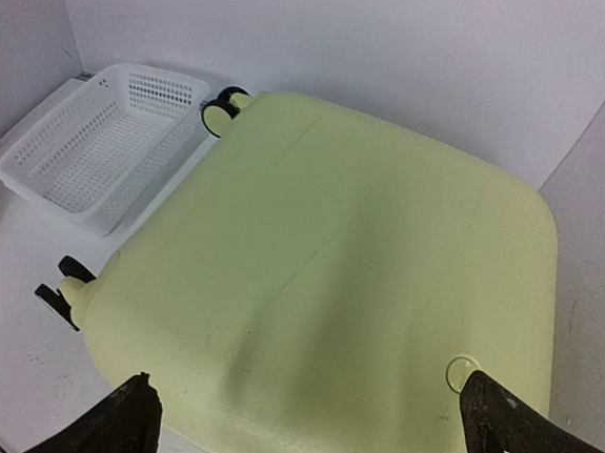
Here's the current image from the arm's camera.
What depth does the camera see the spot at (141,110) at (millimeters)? roughly 688 mm
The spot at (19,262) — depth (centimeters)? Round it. roughly 47 cm
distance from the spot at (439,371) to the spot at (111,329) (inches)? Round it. roughly 9 in
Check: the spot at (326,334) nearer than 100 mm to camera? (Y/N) N
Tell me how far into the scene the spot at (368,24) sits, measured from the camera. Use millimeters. roughly 488 mm
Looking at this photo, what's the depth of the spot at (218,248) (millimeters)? roughly 263 mm
